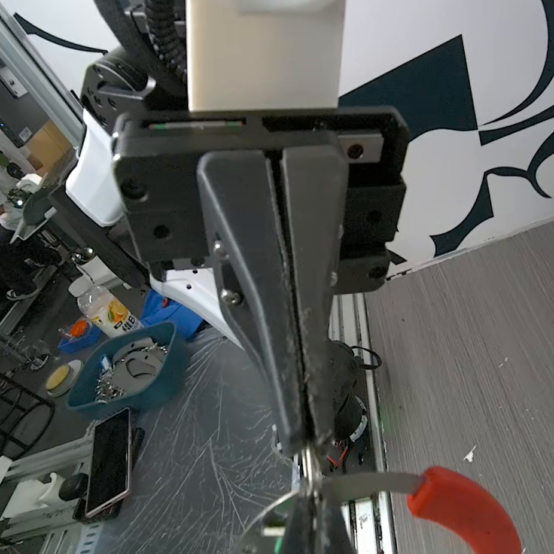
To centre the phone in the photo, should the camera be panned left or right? left
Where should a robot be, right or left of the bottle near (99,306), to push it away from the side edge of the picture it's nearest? left
